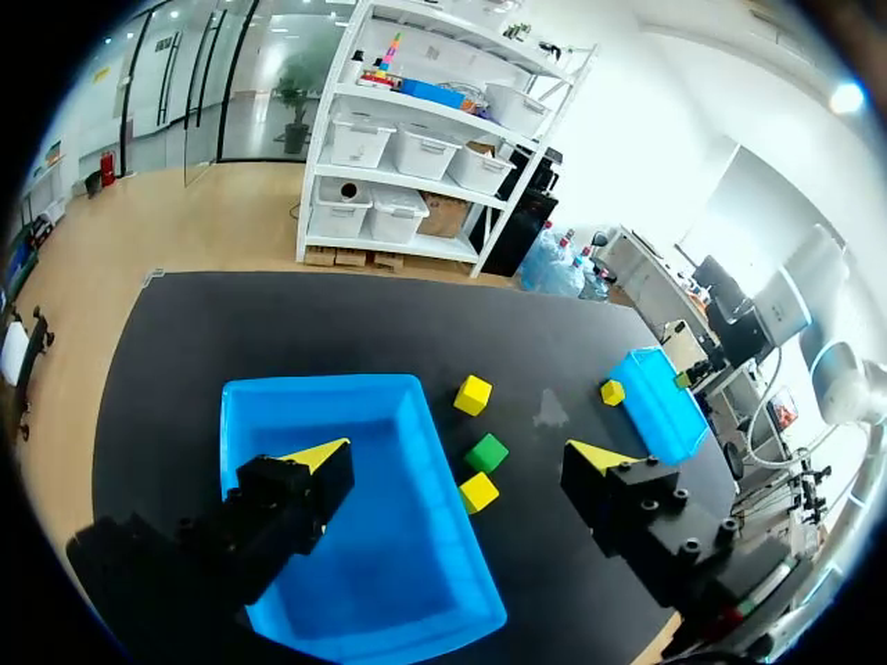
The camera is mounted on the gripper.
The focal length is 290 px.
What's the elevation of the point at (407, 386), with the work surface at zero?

2.5 inches.

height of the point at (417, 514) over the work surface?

0.0 inches.

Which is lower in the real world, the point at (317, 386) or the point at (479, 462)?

The point at (479, 462).

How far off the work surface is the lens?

10.9 inches.

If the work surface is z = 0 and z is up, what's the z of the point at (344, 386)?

2.5 inches.

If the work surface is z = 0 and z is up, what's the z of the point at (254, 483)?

7.6 inches.

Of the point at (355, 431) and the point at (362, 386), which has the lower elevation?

The point at (355, 431).

